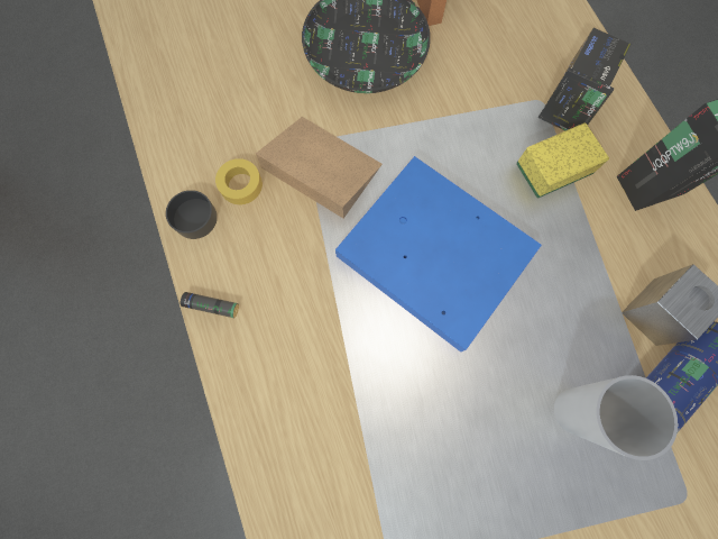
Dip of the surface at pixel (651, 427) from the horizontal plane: 84 deg
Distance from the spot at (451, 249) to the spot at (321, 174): 7.3 inches
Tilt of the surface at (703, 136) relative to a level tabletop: 90 deg
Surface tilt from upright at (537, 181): 0 deg
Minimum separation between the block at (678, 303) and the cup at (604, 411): 3.8 inches
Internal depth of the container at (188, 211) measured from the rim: 0.8 inches
